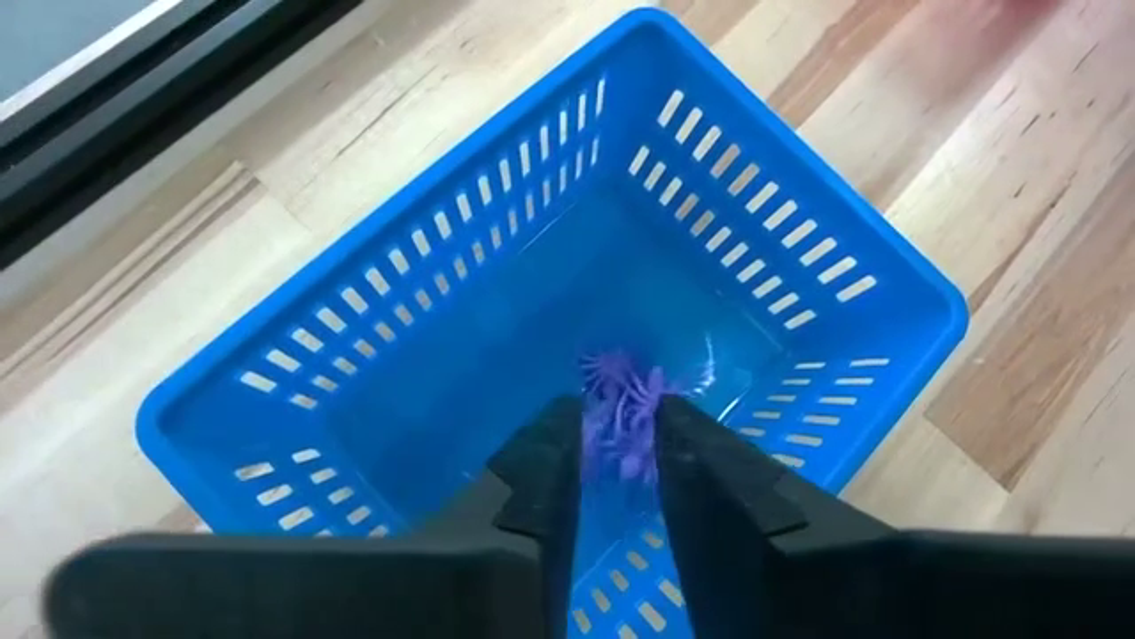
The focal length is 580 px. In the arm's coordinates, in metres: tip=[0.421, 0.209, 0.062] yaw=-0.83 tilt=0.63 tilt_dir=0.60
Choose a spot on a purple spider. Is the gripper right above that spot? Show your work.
Purple spider: pixel (619, 405)
Going straight down, the gripper lands at: (583, 446)
Gap right in the picture ≈ 0.011 m
Gap up in the picture ≈ 0.012 m
Picture right, in the arm's axes = (cos(yaw), sin(yaw)) = (cos(-0.83), sin(-0.83)) = (0.675, -0.738)
Picture up, in the arm's axes = (-sin(yaw), cos(yaw)) = (0.738, 0.675)
Move = gap right × picture right + gap up × picture up = 0.011 × (0.675, -0.738) + 0.012 × (0.738, 0.675) = (0.016, 0.000) m
Goal = tip + move = (0.421, 0.209) + (0.016, 0.000) = (0.437, 0.209) m
Length of the move = √(0.016² + 0.000²) = 0.016 m
Lined up (within 0.02 m)? 0.016 < 0.02, so yes
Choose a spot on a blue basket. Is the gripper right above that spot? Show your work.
Blue basket: pixel (355, 338)
Going straight down, the gripper lands at: (583, 446)
Gap right in the picture ≈ -0.063 m
Gap up in the picture ≈ 0.026 m
Picture right, in the arm's axes = (cos(yaw), sin(yaw)) = (cos(-0.83), sin(-0.83)) = (0.675, -0.738)
Picture up, in the arm's axes = (-sin(yaw), cos(yaw)) = (0.738, 0.675)
Move = gap right × picture right + gap up × picture up = -0.063 × (0.675, -0.738) + 0.026 × (0.738, 0.675) = (-0.023, 0.064) m
Goal = tip + move = (0.421, 0.209) + (-0.023, 0.064) = (0.398, 0.273) m
Length of the move = √((-0.023)² + 0.064²) = 0.068 m
Lined up (within 0.02 m)? 0.068 ≥ 0.02, so no
